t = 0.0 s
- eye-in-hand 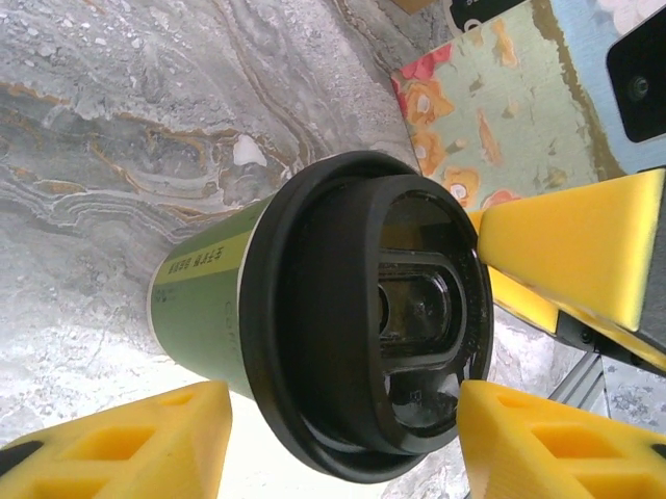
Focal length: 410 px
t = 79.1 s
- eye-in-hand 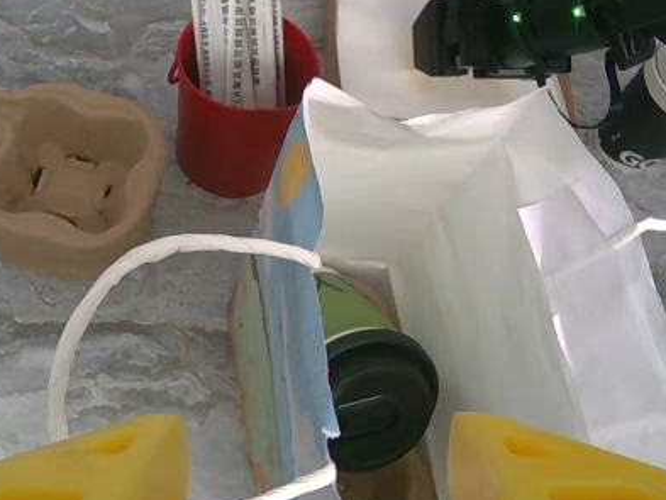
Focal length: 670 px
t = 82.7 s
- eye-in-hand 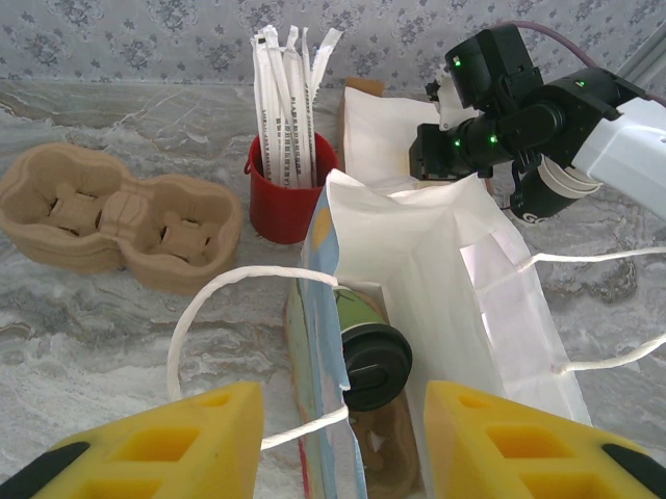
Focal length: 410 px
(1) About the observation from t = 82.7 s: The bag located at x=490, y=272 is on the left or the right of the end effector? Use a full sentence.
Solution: The bag located at x=490, y=272 lies to the gripper's right.
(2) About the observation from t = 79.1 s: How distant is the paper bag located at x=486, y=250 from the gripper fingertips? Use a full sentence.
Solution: The Euclidean distance from the gripper fingertips to the paper bag located at x=486, y=250 is 260mm.
